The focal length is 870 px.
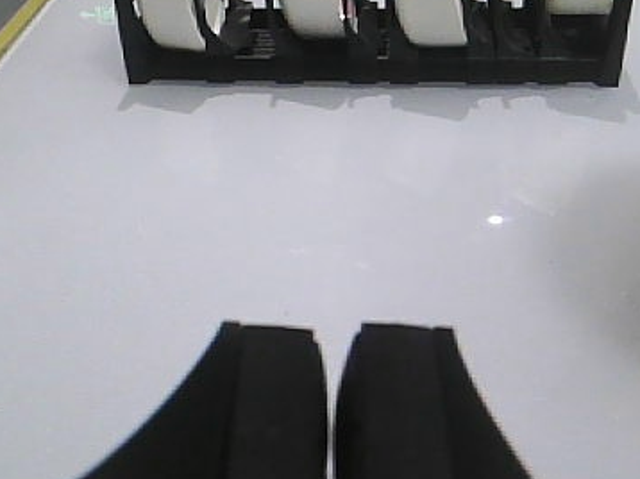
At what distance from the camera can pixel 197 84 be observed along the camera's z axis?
721 mm

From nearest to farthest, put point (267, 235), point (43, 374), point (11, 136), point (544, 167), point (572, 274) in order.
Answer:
point (43, 374) → point (572, 274) → point (267, 235) → point (544, 167) → point (11, 136)

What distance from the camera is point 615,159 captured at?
611 millimetres

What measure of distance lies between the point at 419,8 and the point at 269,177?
0.19 metres

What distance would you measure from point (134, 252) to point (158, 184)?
7.5cm

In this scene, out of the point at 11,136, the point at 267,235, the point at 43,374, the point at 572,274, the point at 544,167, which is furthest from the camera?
the point at 11,136

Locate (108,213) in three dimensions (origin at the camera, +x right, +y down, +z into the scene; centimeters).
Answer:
(-13.9, -1.7, 57.8)

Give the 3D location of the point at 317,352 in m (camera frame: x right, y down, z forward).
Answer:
(0.000, 0.014, 0.110)

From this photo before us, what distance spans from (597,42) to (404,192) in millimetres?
228

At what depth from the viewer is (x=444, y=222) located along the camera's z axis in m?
0.56

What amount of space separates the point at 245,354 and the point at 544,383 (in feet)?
1.20

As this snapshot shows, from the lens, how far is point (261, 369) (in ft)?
0.35

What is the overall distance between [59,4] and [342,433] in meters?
0.85

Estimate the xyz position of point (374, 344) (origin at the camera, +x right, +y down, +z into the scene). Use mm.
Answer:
(7, 13, 111)

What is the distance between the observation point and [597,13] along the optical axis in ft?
2.23

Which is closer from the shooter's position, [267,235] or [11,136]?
[267,235]

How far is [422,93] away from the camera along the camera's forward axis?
69.5 cm

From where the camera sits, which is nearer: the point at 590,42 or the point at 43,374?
the point at 43,374

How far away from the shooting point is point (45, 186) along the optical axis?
607mm

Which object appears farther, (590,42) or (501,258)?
(590,42)

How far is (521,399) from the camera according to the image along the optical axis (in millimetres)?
439

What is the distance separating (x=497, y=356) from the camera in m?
0.46

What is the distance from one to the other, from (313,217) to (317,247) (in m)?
0.03
